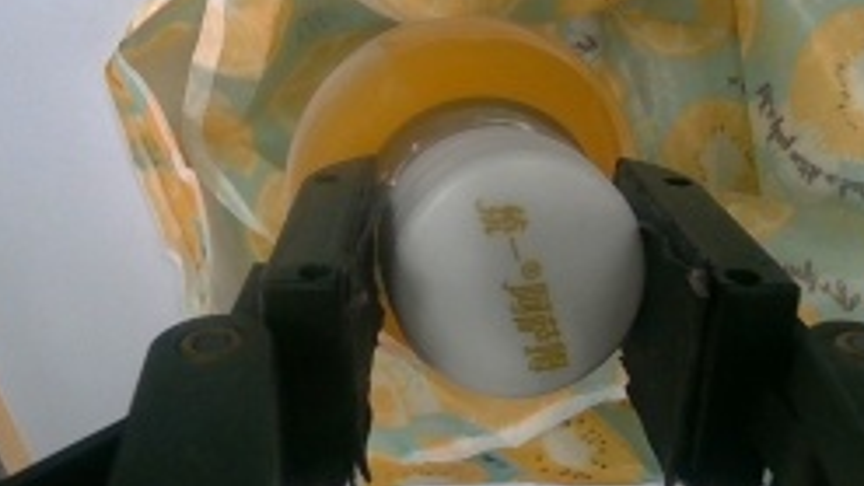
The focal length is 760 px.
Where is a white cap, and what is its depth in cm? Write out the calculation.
Position in the image: (515, 260)
Edge pixels: (512, 127), (512, 393)
Size in pixels = 393 − 127 = 266 px
Real size ≈ 3.2 cm
Depth = focal length × real size / size in pixels = 760 × 3.2 / 266 = 9.1 cm
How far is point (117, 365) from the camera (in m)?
0.285
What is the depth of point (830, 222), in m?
0.217
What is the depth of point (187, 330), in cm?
7.4
